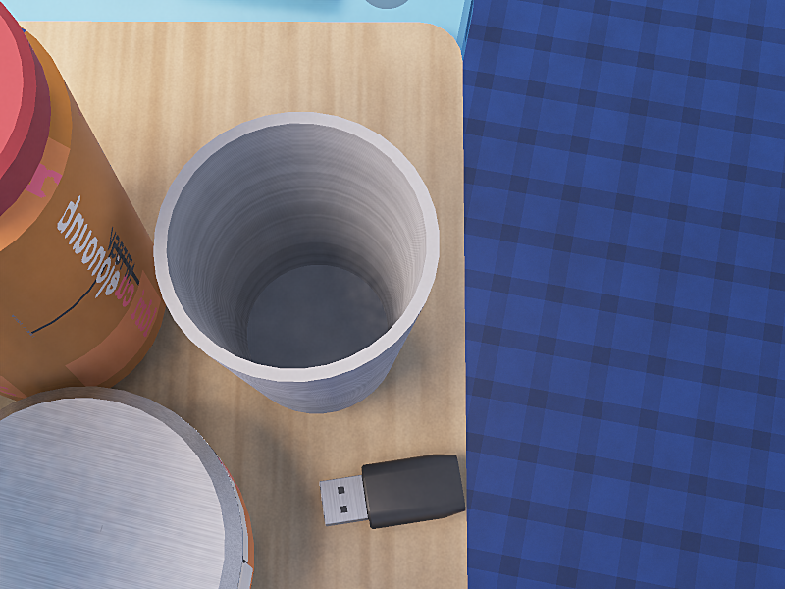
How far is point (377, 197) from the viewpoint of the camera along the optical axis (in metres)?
0.332

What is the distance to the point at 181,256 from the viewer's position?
31.5 centimetres

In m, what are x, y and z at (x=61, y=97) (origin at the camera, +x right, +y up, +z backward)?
(-0.068, 0.041, -0.272)

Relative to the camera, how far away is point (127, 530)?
330 millimetres

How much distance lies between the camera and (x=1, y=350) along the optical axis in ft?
1.029

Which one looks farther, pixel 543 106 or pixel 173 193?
pixel 543 106

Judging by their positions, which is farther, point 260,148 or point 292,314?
point 292,314

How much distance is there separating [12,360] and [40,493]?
3.6cm

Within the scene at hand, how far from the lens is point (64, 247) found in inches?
11.22

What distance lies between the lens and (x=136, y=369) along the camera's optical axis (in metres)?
0.379

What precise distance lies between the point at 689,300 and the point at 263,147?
2.609ft

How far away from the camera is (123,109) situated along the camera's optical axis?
40.3 cm

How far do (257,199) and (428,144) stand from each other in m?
0.077

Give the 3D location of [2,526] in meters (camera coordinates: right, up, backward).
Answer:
(-0.098, -0.058, -0.331)

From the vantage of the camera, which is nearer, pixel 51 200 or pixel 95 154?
pixel 51 200

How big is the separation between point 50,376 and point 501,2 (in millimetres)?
872

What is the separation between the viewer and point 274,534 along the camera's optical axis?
0.364m
